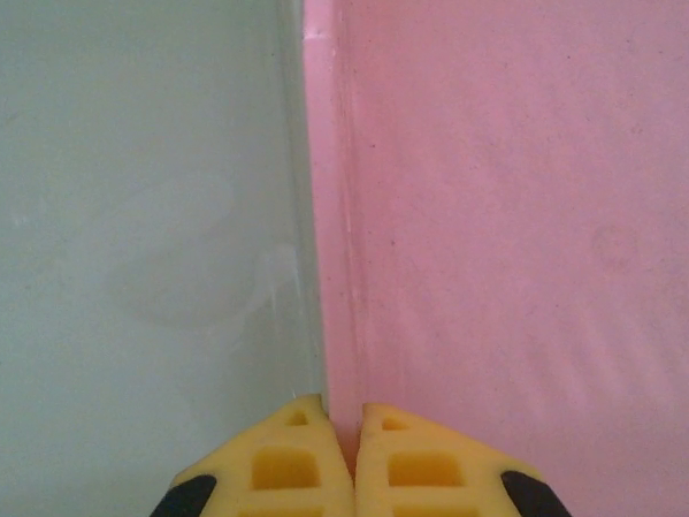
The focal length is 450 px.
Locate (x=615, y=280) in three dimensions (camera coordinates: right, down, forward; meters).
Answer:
(0.083, 0.007, 0.134)

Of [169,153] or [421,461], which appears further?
[169,153]

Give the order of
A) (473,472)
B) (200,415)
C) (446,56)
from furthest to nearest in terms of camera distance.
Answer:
(200,415), (446,56), (473,472)

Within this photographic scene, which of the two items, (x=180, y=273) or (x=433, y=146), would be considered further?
(x=180, y=273)

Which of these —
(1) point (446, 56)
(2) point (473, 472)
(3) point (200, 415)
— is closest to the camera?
(2) point (473, 472)

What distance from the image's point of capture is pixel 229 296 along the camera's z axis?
0.511ft

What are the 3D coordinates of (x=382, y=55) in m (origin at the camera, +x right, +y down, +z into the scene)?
(0.011, -0.060, 0.131)

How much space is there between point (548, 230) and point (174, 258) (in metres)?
0.122

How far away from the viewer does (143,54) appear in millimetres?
159

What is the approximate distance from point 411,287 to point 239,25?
0.112 meters

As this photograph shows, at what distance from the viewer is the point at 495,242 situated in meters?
0.133

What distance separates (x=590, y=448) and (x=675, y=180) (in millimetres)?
86

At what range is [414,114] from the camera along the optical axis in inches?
5.17

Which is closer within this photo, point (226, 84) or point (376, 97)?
point (376, 97)

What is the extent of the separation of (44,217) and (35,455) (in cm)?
8.0

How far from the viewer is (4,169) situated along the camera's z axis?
0.158m

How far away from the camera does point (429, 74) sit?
131 millimetres

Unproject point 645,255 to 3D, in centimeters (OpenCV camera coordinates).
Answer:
(9.2, -0.1, 13.4)

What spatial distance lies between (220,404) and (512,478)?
0.373 feet

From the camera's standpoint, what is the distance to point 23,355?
0.154m

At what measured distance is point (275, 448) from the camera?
7.3 centimetres

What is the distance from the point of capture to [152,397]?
0.152m

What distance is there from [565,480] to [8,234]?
20.2cm
